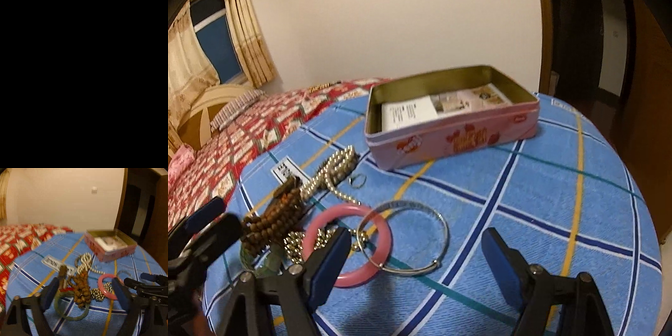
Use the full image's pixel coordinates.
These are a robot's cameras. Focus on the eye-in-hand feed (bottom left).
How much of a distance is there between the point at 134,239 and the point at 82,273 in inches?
128.69

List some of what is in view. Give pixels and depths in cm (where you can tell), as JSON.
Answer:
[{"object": "dark doorway", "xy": [136, 213], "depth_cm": 222.1}, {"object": "open pink tin", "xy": [111, 253], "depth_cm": 23.9}, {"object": "pink bangle", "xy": [102, 284]}, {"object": "green bangle", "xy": [71, 316]}]

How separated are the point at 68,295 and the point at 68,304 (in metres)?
0.02

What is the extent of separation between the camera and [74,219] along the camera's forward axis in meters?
1.35

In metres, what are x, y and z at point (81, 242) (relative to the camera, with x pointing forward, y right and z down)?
(0.330, -0.010, -0.037)

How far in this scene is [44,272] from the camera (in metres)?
0.18

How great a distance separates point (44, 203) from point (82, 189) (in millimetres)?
791

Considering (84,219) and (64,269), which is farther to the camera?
(84,219)

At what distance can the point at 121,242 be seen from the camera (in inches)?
14.95

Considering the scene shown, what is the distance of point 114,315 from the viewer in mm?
110

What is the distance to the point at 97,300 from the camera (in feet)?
0.47

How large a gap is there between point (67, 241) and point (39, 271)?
17.4 cm

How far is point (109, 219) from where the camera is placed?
122.7 cm

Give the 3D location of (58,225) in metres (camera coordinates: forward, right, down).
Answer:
(1.451, -0.501, -0.535)

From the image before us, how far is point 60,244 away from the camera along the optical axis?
0.947 feet

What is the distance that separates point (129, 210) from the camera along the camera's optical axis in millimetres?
2245

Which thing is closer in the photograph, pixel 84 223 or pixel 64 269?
pixel 64 269

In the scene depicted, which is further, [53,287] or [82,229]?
[82,229]
